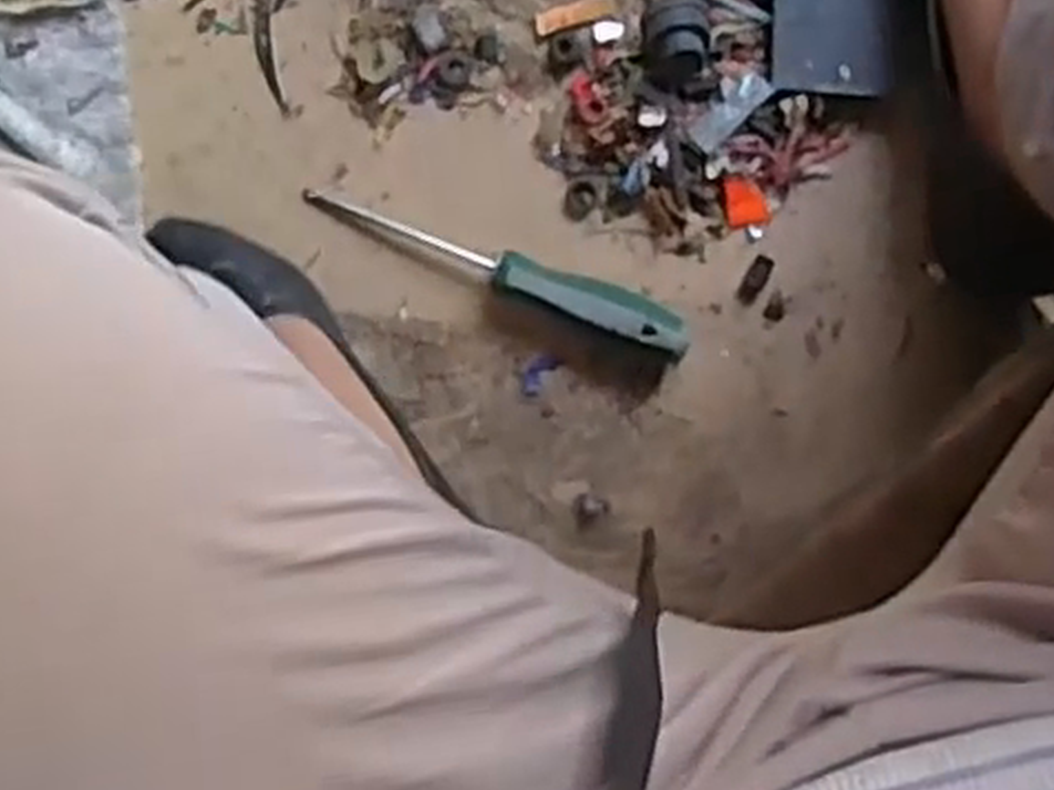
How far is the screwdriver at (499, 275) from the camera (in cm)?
61.1
